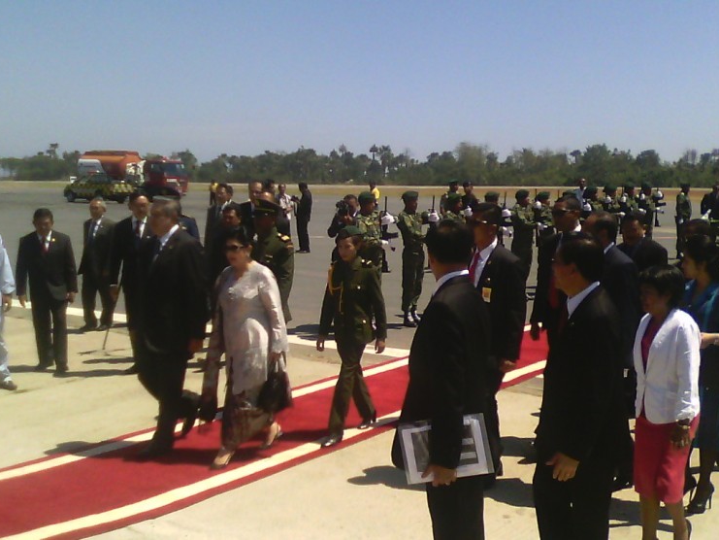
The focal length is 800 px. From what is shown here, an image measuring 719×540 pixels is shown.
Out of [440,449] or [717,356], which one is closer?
[440,449]

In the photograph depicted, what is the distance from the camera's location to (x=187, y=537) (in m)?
4.81

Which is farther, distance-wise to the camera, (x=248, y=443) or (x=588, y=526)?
(x=248, y=443)

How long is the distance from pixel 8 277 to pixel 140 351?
2.76 meters

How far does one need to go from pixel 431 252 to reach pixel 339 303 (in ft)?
9.55

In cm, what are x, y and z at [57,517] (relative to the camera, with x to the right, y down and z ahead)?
(-191, 157, 507)

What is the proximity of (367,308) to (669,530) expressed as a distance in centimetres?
271

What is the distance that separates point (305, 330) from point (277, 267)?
302 cm

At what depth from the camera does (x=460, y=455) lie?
130 inches

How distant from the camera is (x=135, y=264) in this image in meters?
7.10

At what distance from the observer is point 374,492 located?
547 centimetres

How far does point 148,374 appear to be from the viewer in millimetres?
6199

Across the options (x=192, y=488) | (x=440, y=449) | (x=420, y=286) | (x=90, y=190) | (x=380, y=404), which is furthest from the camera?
(x=90, y=190)

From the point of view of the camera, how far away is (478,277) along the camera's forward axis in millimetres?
5565

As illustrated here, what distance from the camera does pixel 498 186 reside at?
76.3 meters

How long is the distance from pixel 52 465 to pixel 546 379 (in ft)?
13.5

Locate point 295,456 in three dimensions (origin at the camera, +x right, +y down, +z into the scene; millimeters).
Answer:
(-496, 1446, 6183)

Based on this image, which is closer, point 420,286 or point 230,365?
point 230,365

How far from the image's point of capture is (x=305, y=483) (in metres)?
5.66

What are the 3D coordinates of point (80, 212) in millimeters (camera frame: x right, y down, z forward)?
(-13394, -2767, 38341)

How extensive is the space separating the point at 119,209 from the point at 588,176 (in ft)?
152

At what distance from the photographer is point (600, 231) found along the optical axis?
618cm

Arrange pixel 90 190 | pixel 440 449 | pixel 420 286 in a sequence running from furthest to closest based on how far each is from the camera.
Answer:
pixel 90 190 → pixel 420 286 → pixel 440 449
